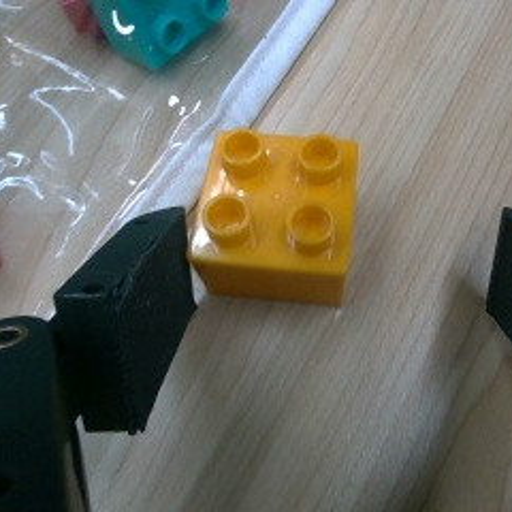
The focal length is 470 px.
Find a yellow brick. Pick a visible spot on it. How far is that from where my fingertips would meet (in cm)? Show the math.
Where the fingertips would meet: at (334, 236), depth ≈ 10.8 cm
Yellow brick: at (278, 216), depth ≈ 9.3 cm
Ahead = object depth - fingertip depth = 9.3 - 10.8 = -1.5 cm
Right of the fingertips ≈ -1.2 cm
Down from the fingertips ≈ -0.3 cm
Total distance = sqrt(ahead^2 + right^2 + down^2) = sqrt((-1.5)^2 + (-1.2)^2 + (-0.3)^2) = 1.9 cm
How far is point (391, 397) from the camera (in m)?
0.097
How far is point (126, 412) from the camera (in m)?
0.071
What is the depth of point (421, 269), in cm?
10.8
